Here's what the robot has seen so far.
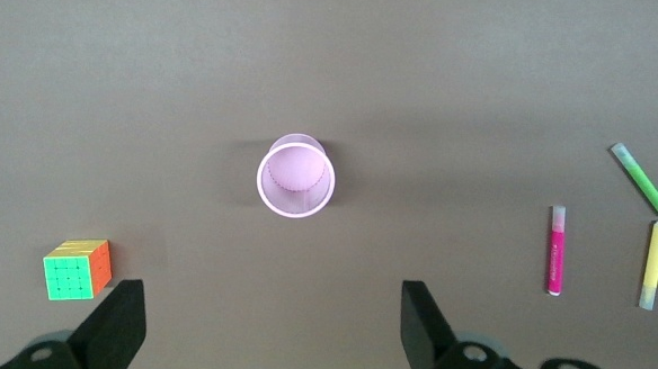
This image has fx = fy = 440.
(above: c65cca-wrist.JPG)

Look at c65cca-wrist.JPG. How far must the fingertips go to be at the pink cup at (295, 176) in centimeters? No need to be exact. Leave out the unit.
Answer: 43
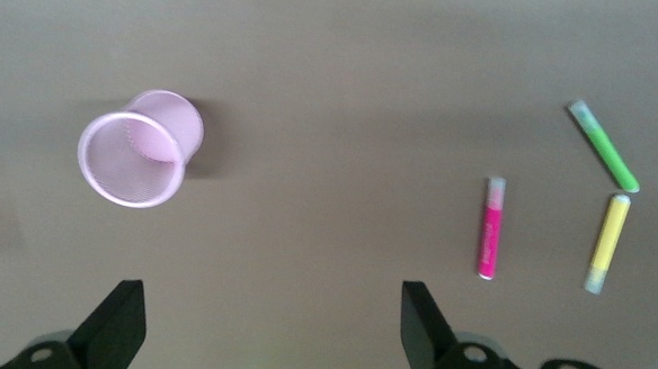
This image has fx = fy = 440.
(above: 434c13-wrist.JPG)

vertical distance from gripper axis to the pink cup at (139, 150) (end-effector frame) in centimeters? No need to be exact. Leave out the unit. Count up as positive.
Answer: 3
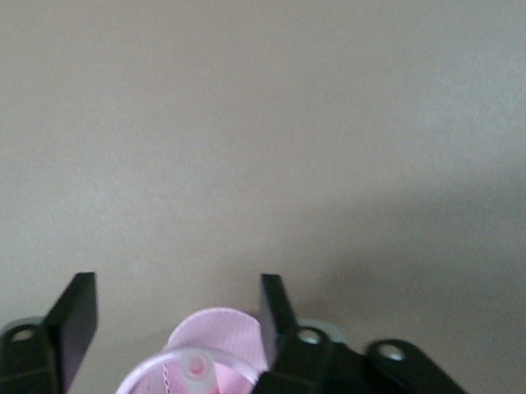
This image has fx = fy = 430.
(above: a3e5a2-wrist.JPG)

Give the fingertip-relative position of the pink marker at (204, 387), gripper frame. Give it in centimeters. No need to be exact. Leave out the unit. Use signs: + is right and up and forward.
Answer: (1, -6, 4)
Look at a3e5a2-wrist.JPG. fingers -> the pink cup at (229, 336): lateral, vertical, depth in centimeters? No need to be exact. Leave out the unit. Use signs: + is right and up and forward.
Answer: (3, -6, 9)
